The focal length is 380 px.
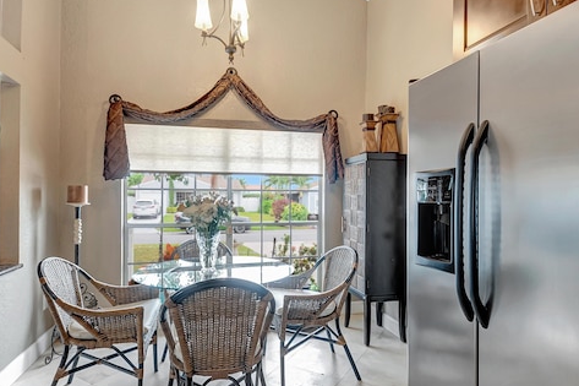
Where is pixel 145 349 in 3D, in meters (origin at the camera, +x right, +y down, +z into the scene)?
(-0.94, 1.02, 2.42)

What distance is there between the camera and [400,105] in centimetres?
371

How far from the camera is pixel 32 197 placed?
9.85 feet

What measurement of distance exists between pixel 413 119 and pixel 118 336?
2.15 metres

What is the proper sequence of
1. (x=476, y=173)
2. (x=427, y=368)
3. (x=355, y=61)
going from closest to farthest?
(x=476, y=173), (x=427, y=368), (x=355, y=61)

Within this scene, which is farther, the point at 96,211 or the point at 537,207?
the point at 96,211

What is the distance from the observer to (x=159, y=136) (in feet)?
12.6

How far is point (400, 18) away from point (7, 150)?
3.60m

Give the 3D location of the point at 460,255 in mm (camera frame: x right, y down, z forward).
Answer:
(618, 226, 1400)

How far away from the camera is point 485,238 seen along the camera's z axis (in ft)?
4.51

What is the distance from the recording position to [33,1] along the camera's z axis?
9.73 ft

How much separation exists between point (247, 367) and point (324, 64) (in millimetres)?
3321

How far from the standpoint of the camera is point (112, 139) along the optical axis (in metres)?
3.58

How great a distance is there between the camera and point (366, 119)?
3.78 m

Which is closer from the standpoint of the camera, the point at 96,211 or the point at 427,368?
the point at 427,368

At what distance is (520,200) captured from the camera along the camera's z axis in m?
1.25

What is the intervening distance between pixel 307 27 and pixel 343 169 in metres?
1.63

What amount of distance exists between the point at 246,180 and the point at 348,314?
177 cm

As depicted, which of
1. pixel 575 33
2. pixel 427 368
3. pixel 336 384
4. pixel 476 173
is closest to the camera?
pixel 575 33

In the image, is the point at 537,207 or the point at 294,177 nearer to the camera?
the point at 537,207

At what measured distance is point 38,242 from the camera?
10.3ft

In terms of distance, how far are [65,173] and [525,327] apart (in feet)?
12.6

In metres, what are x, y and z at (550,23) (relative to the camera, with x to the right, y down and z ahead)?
(0.78, -0.50, 1.17)
